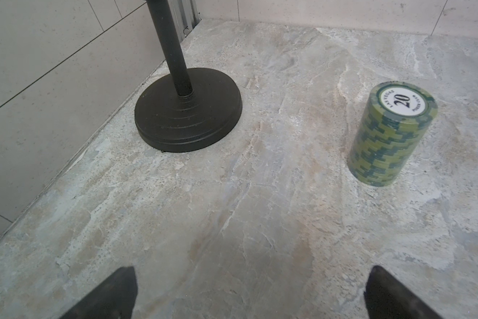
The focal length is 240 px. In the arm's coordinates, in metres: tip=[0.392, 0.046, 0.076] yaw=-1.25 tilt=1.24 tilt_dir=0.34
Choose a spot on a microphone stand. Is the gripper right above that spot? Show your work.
Microphone stand: at (187, 112)
Spot straight below the gripper: (258, 313)
Gap right in the picture ~ -0.067 m
Gap up in the picture ~ 0.155 m
Picture right, in the arm's axes = (cos(yaw), sin(yaw)) = (cos(-1.25), sin(-1.25)) = (0.315, -0.949)
Picture up, in the arm's axes = (-sin(yaw), cos(yaw)) = (0.949, 0.315)
Move = gap right * picture right + gap up * picture up = -0.067 * (0.315, -0.949) + 0.155 * (0.949, 0.315) = (0.126, 0.112) m
New position = tip + move = (0.392, 0.046) + (0.126, 0.112) = (0.518, 0.158) m
Length of the move = sqrt(0.126**2 + 0.112**2) = 0.169 m
Lined up (within 0.02 m)? 0.169 >= 0.02, so no
